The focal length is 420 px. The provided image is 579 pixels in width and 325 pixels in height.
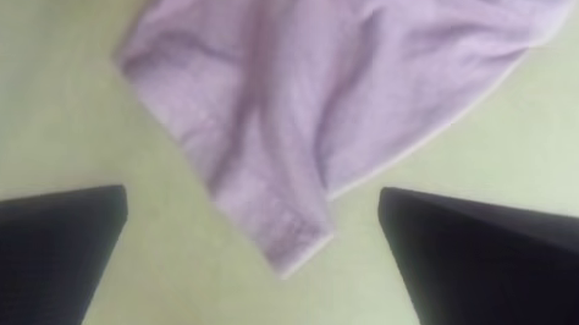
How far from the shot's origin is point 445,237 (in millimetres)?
81

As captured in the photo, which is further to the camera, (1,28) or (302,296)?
(1,28)

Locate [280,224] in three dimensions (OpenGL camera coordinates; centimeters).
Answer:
(-0.4, -2.8, -18.9)

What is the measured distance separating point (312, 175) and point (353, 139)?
2.5 centimetres

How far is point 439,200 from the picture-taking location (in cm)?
8.7

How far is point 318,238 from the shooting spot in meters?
0.18

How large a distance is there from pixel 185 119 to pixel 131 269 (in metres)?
0.08

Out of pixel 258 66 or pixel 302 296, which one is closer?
pixel 302 296

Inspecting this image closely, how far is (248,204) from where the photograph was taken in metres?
0.19

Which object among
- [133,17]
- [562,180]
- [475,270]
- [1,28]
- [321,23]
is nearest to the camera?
[475,270]

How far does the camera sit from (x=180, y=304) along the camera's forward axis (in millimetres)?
192

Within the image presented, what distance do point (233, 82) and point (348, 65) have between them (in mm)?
58

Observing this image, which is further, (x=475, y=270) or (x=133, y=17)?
(x=133, y=17)

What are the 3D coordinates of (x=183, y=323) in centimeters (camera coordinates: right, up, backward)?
(-4.9, -8.0, -19.0)

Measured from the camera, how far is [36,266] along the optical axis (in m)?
0.07

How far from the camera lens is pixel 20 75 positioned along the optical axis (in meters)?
0.24

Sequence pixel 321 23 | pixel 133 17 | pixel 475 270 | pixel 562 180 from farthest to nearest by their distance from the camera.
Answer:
pixel 133 17 → pixel 321 23 → pixel 562 180 → pixel 475 270

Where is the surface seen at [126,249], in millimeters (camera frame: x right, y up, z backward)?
(-82, -47, -203)

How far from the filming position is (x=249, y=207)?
0.634ft

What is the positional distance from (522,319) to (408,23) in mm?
165

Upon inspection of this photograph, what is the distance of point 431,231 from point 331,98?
117 millimetres

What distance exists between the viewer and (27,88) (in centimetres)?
23.8

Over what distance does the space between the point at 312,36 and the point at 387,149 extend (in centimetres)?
6.8
